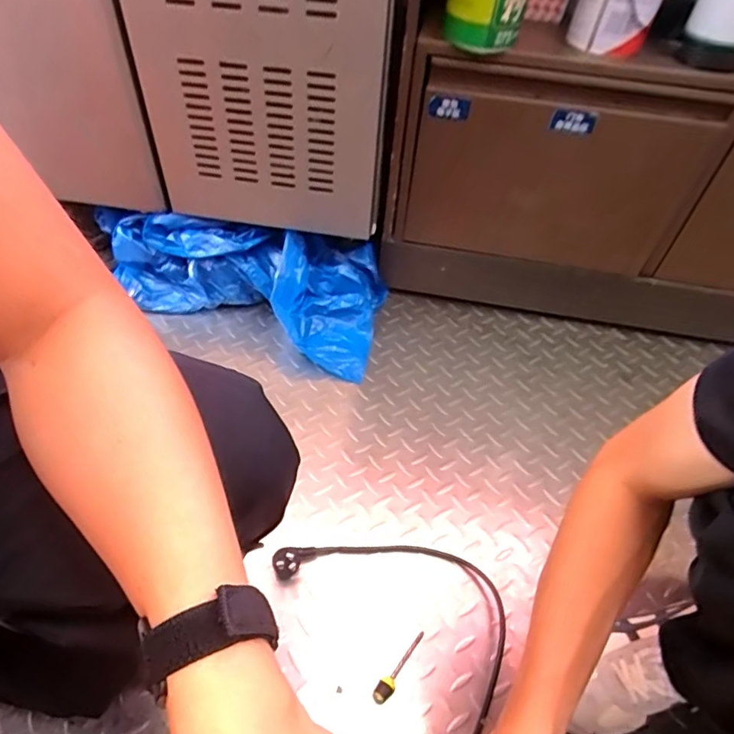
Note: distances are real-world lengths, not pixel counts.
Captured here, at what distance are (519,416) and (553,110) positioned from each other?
0.43m

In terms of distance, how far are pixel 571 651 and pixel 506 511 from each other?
13.56 inches

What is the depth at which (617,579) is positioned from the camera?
0.41 m

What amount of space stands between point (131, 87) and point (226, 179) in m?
0.17

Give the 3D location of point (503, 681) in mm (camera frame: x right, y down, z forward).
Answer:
(158, 365, 572)

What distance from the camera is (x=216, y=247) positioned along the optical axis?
932mm

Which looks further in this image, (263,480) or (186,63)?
(186,63)

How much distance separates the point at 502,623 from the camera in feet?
2.05

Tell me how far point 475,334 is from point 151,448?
2.650 feet

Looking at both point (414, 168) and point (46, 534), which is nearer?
point (46, 534)

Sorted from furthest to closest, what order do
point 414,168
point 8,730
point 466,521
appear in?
point 414,168
point 466,521
point 8,730

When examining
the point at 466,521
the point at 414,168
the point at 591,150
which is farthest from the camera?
the point at 414,168

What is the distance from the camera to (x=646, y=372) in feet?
3.05

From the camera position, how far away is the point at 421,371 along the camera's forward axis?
917mm

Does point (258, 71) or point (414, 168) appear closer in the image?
point (258, 71)

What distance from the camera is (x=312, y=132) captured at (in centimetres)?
79.2

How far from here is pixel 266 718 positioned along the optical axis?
0.636 feet

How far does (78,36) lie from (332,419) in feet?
2.06

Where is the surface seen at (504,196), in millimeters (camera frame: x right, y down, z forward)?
(213, -257, 889)

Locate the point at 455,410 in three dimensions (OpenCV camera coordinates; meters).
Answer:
(0.142, 0.077, 0.859)

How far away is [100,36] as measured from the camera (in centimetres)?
74.8

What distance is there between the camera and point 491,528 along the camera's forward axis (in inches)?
28.22

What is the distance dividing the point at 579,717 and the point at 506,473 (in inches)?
13.01
